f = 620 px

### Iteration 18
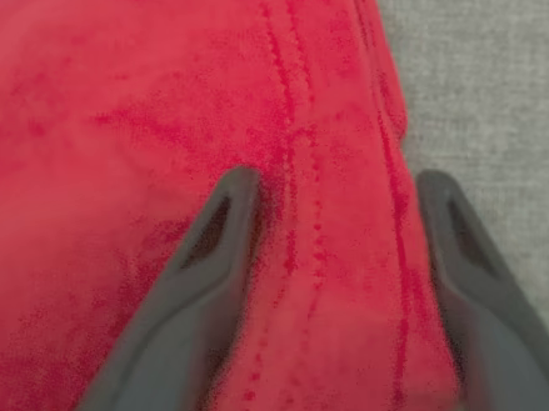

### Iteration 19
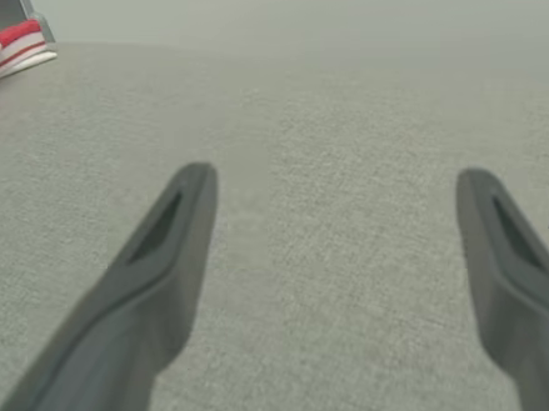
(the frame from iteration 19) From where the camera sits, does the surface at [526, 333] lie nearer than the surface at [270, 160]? yes

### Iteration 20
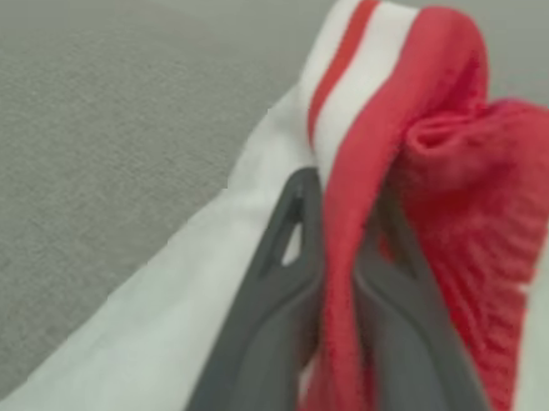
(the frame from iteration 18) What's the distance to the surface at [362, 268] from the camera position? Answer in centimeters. ~8.8 cm
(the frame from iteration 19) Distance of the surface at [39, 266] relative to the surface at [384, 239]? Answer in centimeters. ~15.6 cm
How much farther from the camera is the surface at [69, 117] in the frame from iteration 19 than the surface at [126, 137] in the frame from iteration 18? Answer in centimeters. 31.7 cm
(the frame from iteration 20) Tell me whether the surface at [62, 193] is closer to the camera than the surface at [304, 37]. yes
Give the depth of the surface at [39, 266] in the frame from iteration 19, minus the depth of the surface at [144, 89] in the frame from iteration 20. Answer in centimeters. -5.4 cm
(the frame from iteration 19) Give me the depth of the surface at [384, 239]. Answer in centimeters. ~25.7 cm
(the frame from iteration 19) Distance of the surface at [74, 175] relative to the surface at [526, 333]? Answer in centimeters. ~31.3 cm
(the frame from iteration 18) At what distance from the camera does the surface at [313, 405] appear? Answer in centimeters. ~8.1 cm
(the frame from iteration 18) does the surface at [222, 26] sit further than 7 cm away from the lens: yes
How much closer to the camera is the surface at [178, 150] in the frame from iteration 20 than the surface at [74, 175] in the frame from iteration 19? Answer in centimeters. 5.2 cm
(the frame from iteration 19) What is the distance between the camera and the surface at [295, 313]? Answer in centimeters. ~23.5 cm
